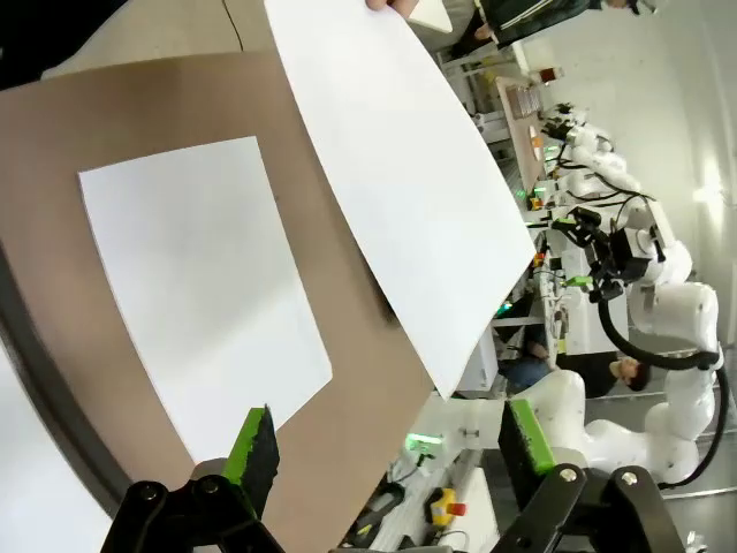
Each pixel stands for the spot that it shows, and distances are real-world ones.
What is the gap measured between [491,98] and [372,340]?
158.08 inches

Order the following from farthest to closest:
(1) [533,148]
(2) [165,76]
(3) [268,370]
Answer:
(1) [533,148], (3) [268,370], (2) [165,76]

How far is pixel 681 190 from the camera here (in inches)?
144.10

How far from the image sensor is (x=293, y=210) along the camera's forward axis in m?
0.472

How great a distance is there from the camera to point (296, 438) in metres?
0.442

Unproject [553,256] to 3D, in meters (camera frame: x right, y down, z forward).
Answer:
(1.134, -0.245, 2.447)

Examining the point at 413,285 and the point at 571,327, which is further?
the point at 571,327

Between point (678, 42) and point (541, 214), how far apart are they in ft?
9.664

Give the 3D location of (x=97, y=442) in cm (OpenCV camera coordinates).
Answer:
(-20.2, 10.8, 24.4)

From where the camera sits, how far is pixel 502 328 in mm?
2677

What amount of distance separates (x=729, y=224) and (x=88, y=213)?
4.305 m

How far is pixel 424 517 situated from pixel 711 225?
429.5 cm

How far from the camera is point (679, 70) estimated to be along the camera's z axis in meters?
3.005

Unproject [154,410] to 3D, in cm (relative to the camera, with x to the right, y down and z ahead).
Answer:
(-18.1, 9.5, 30.2)

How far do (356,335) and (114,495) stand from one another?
1.212 feet

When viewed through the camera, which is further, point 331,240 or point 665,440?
point 665,440

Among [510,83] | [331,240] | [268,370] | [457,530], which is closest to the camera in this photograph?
[268,370]

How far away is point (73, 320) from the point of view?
0.250m

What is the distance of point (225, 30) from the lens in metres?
1.440

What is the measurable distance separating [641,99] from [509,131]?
10.470ft

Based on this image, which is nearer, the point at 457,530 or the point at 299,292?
the point at 299,292

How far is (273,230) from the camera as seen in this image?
44.1cm

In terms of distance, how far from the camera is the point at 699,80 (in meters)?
2.585
